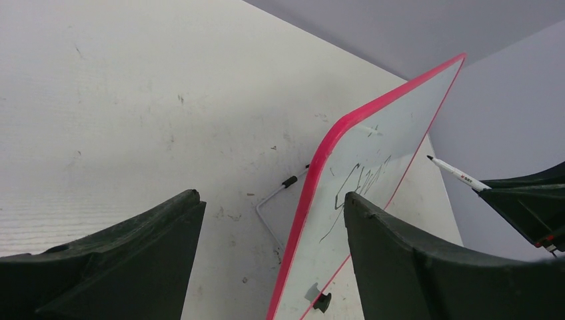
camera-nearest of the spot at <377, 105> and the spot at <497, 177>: the spot at <377, 105>
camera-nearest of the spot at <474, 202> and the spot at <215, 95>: the spot at <215, 95>
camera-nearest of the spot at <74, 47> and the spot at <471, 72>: the spot at <74, 47>
